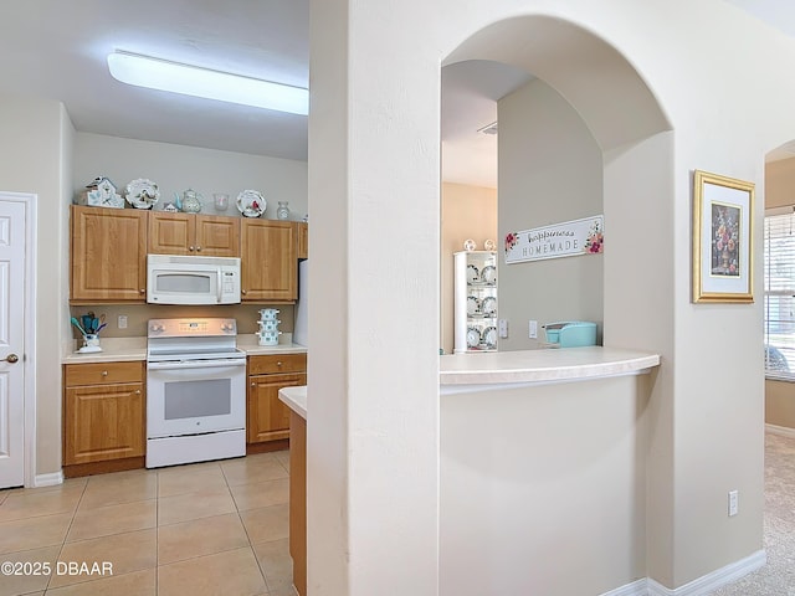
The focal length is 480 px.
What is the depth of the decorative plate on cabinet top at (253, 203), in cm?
448.8
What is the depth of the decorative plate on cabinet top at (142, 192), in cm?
405.9
